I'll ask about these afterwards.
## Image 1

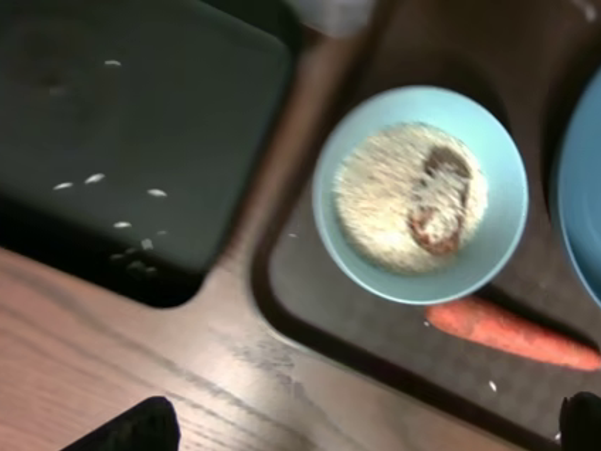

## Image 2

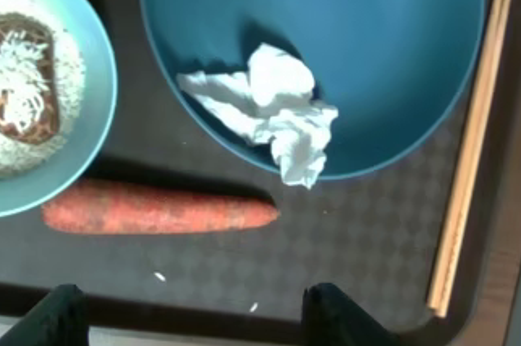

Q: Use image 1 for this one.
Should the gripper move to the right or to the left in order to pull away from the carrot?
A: left
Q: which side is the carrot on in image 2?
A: left
